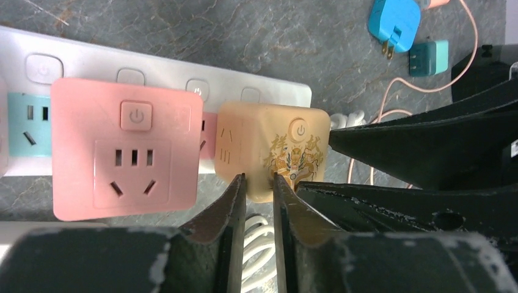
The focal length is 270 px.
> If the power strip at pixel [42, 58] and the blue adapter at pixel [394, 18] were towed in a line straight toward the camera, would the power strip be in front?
yes
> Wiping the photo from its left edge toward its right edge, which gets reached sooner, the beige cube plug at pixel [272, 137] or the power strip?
the power strip
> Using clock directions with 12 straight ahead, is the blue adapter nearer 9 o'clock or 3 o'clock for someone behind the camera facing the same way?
3 o'clock
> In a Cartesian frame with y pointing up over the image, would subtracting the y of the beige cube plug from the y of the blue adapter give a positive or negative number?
positive
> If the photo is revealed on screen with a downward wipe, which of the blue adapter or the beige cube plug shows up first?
the blue adapter
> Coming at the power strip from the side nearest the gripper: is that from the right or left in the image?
right
